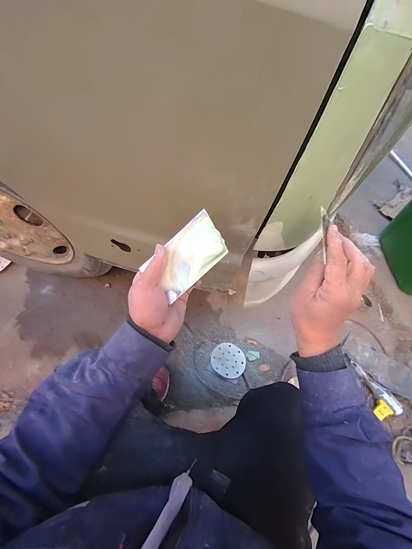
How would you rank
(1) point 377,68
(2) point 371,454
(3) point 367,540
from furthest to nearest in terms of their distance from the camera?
(2) point 371,454
(3) point 367,540
(1) point 377,68

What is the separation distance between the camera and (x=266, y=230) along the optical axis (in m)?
0.376

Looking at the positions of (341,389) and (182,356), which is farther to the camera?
(182,356)

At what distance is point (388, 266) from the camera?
1.132 meters

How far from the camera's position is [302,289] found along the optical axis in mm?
319

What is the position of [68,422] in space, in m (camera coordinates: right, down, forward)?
(-0.168, 0.180, 0.265)

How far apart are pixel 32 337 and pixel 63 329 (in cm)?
11.9

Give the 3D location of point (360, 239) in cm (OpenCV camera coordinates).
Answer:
(86.6, -19.7, 122.0)

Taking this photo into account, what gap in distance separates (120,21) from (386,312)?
1461mm

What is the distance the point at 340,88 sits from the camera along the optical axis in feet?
0.659

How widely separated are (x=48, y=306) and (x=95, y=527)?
98.4 cm

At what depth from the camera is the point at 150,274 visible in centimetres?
30.0

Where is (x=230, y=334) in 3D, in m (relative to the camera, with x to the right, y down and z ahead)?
(0.110, 0.269, 0.967)

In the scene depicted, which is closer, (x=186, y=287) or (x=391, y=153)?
(x=186, y=287)

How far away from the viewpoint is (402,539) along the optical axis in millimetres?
230

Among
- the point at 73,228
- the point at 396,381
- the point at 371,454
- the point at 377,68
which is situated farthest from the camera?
the point at 396,381

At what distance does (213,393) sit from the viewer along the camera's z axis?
0.865 meters

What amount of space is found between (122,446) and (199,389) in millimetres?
541

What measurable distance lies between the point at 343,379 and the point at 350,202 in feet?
4.673

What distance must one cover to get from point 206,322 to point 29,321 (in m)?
0.776

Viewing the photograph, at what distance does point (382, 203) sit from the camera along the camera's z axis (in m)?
1.355

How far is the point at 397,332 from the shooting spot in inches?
38.99
